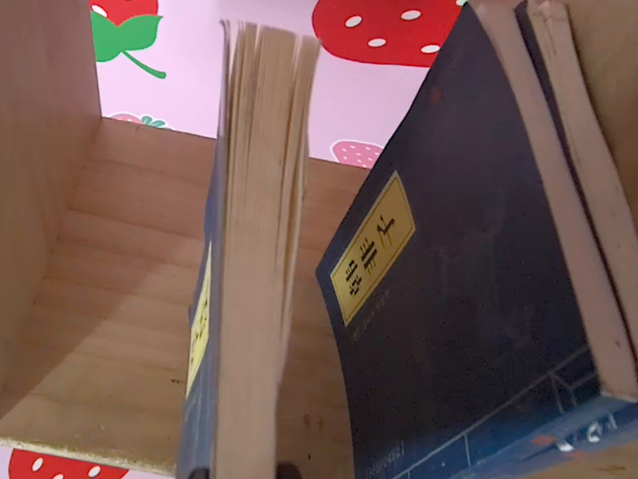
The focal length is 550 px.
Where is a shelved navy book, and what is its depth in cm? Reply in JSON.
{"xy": [496, 322], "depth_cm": 16.4}
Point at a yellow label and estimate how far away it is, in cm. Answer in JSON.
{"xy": [388, 227], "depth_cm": 24.6}
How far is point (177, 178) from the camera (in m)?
0.36
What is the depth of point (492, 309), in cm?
16.8
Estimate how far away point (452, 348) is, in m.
0.19
